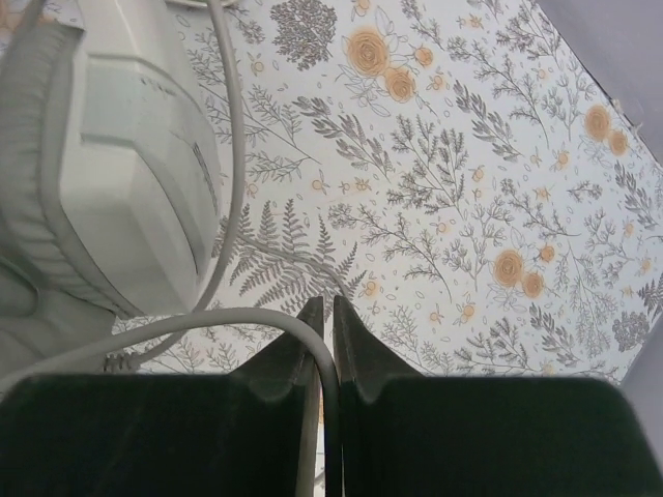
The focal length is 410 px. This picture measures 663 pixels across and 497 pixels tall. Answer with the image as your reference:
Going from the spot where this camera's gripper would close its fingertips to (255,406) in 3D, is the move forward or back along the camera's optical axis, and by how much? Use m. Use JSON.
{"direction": "back", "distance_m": 0.115}

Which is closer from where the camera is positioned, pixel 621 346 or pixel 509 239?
pixel 509 239

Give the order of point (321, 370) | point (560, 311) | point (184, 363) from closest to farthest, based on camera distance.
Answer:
1. point (321, 370)
2. point (184, 363)
3. point (560, 311)

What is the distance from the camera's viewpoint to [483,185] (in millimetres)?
417

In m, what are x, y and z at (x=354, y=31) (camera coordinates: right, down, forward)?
(0.020, -0.196, 0.357)

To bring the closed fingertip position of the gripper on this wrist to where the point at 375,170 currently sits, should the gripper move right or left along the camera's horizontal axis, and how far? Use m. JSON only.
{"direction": "right", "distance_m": 0.042}

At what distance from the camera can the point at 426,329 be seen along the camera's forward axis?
409mm

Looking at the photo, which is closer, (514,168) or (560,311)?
(514,168)

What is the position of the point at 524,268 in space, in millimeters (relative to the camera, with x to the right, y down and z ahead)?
(212, 17, 445)

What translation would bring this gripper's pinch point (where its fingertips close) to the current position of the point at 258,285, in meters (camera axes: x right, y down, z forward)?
(-0.061, 0.008, 0.199)

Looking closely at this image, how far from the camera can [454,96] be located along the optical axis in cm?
39.6

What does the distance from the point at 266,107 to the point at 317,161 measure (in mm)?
61

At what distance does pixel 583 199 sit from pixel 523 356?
0.19m

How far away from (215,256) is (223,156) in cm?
8.1

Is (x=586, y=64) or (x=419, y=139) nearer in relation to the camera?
(x=419, y=139)

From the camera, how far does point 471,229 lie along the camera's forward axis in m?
0.42

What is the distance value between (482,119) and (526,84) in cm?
7.0

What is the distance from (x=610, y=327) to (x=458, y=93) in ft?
1.15

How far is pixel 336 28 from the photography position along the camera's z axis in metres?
0.35

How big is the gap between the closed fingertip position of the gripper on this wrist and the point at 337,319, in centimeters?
3.5

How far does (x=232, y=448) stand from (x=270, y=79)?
348mm

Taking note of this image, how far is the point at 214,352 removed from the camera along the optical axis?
34.1cm

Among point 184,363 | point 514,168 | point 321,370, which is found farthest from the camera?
point 514,168

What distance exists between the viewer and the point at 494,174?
421 mm

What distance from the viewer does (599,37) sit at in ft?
1.43

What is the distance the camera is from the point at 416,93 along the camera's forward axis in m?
0.38

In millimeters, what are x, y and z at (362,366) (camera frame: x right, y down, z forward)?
(6, 23, 82)
